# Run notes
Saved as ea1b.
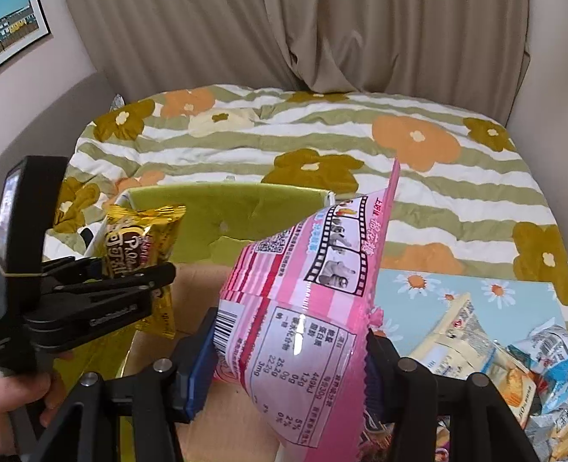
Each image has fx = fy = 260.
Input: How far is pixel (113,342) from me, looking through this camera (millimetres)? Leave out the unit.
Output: 241
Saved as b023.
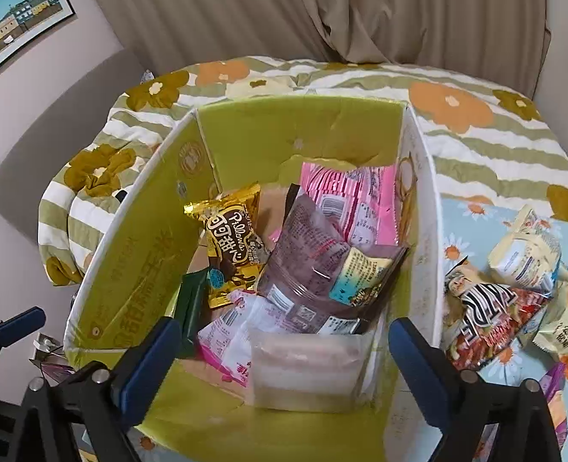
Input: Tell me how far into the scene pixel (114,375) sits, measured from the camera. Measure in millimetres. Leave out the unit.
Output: 60
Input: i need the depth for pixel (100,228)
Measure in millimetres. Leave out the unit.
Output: 619
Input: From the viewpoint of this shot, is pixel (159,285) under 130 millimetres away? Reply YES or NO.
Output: NO.
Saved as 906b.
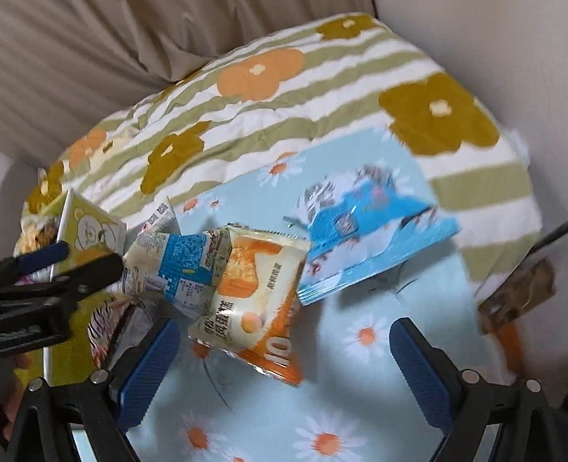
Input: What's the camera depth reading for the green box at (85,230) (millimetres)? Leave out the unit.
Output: 265
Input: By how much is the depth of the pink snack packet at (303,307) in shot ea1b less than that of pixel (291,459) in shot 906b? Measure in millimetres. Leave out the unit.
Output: 74
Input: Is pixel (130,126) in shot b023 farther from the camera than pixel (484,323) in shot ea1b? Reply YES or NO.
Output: YES.
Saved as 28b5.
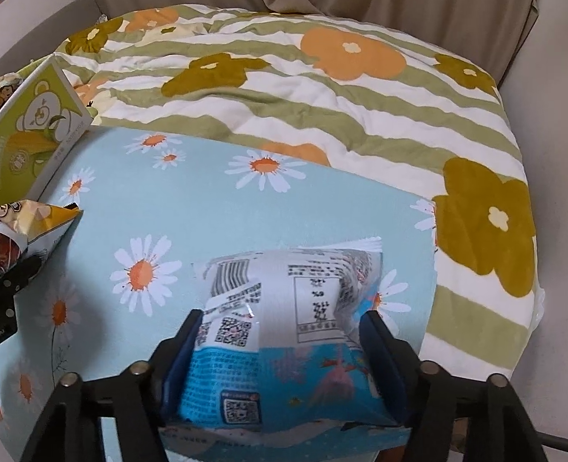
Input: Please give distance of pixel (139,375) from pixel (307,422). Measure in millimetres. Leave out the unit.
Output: 56
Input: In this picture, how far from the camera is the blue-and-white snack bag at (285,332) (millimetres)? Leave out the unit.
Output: 81
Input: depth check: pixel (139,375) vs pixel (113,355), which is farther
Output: pixel (113,355)
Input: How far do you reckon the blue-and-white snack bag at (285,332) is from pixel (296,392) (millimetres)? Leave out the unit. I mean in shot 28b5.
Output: 20
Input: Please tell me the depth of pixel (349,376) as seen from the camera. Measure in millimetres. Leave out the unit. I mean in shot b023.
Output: 167
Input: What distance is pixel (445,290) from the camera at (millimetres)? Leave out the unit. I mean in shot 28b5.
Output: 318
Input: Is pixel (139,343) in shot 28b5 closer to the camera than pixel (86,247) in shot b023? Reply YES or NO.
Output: YES.
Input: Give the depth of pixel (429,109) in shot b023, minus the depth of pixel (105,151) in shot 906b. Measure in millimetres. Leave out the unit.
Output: -216
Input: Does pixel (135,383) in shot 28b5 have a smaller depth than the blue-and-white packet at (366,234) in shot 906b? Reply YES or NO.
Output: YES.
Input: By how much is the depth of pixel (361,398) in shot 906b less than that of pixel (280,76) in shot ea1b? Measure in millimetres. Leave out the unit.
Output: 891
